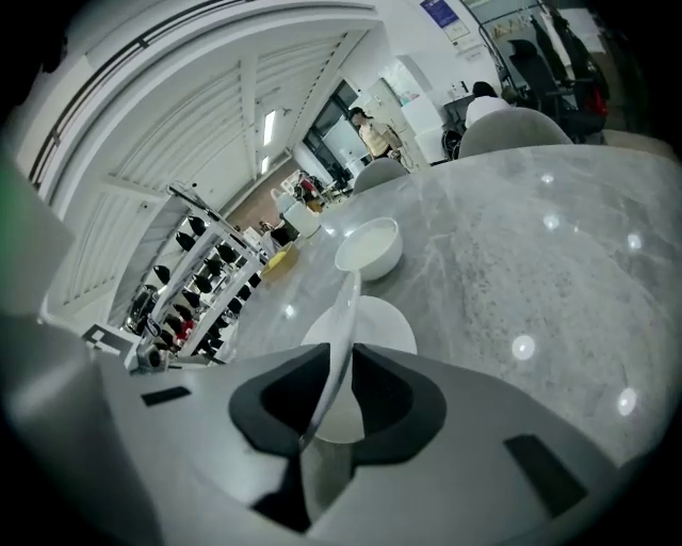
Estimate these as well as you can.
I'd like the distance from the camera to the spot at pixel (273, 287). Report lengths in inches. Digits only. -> 19.8
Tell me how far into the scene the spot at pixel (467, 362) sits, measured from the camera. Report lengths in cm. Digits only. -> 9.3
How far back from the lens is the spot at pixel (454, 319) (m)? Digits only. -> 0.122
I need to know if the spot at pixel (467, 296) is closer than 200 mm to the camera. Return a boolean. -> true
